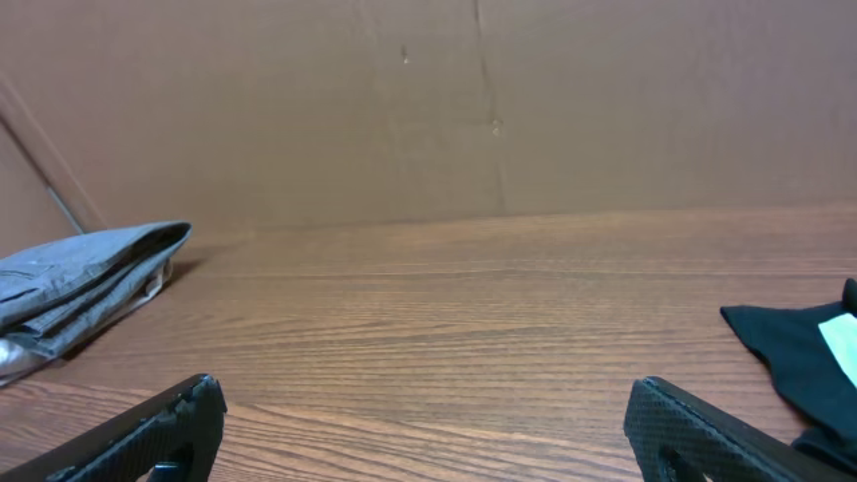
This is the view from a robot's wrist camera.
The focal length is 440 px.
After giving the photo a quarter turn to the right, is the gripper below or above the white tag at (x=837, y=328)? Above
Suppose a grasp at the current spot misses the white tag at (x=837, y=328). Seen from the camera, which side of the empty grasp is the white tag at (x=837, y=328) on, right or left? Right
